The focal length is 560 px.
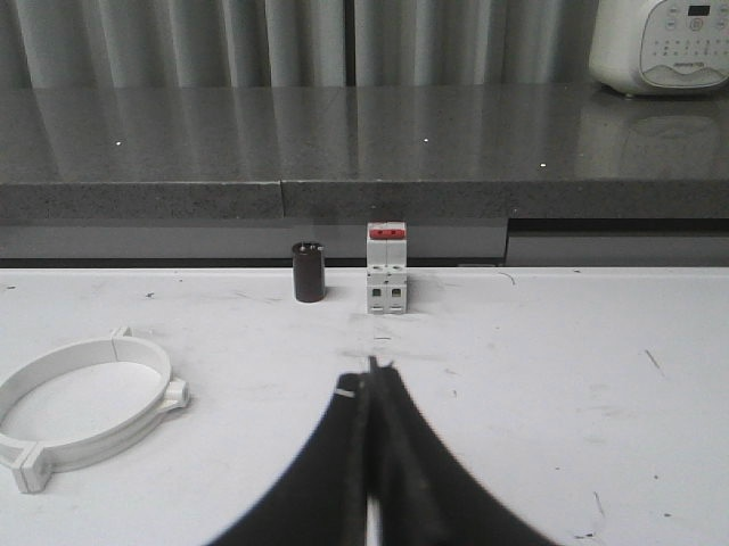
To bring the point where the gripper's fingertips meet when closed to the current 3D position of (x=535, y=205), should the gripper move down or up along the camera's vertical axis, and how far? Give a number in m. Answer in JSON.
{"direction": "up", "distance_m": 0.085}

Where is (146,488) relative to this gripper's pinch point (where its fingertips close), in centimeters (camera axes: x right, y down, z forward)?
(-13.0, 10.3, 21.7)

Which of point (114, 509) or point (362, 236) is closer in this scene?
point (114, 509)

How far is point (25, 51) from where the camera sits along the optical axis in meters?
1.159

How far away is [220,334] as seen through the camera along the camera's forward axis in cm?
48.2

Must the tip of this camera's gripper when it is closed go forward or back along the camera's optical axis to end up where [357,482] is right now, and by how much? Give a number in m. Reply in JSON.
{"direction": "back", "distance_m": 0.042}

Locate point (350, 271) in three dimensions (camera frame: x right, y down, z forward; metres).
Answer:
(-0.011, 0.012, 0.584)

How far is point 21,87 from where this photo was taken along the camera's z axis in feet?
3.988

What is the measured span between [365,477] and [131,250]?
0.579 metres

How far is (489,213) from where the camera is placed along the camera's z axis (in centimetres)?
55.2

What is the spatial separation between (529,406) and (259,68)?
3.160 ft

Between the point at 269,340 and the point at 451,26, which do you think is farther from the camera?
the point at 451,26

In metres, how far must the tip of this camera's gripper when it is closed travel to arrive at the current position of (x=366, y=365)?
0.324

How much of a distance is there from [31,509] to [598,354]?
15.71 inches

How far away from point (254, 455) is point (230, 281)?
245 mm

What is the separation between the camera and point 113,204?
56.4 centimetres

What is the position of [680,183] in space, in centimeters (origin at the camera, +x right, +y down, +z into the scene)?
(29.6, -7.1, 52.4)

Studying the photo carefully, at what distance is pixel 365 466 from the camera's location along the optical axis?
0.266 ft

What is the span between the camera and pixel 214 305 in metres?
0.525

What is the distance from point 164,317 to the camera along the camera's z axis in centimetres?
50.9

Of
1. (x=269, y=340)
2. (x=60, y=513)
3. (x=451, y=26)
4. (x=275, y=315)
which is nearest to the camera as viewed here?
(x=60, y=513)

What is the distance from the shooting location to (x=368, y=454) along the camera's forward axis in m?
0.085

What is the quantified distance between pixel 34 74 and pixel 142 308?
35.07 inches

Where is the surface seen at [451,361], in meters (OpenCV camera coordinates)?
(0.071, 0.079, 0.439)

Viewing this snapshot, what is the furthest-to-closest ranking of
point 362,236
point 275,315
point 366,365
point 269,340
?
point 362,236 > point 275,315 > point 269,340 > point 366,365

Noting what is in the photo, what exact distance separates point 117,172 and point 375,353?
340 mm

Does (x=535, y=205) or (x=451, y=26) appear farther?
(x=451, y=26)
